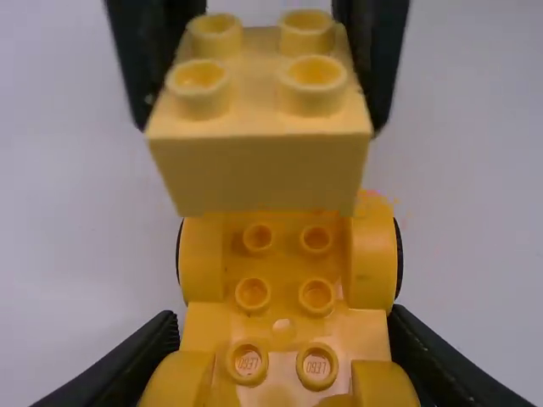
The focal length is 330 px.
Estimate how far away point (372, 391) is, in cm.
6.6
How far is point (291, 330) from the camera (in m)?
0.081
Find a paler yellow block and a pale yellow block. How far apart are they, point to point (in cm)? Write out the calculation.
Paler yellow block: at (257, 127), depth ≈ 4.7 cm
Pale yellow block: at (255, 157), depth ≈ 4.9 cm
Difference in the image plane ≈ 0.4 cm
Depth difference = 4.9 − 4.7 = 0.2 cm
Distance = √(difference in the image plane² + depth difference²) = √(0.4² + 0.2²) = 0.4 cm
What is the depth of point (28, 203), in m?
0.138
